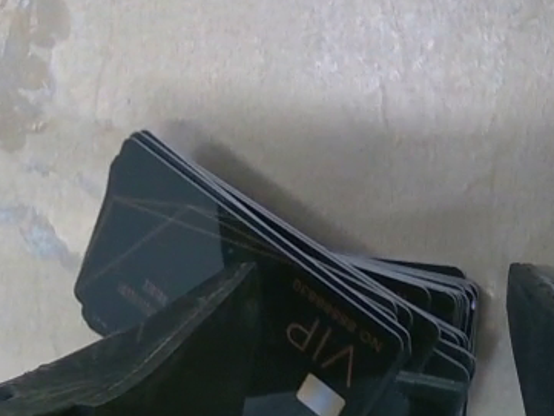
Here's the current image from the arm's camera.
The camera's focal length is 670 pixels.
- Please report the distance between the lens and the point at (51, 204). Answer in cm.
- Its depth is about 22.8 centimetres.
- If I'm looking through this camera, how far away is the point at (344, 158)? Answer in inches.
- The depth is 6.5 inches.
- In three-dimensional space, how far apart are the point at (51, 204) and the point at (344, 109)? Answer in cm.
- Looks like 11.2 centimetres.
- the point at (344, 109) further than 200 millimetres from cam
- no
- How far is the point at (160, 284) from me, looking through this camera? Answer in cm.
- It's roughly 17.7 centimetres from the lens.
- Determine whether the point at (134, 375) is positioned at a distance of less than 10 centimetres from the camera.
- yes
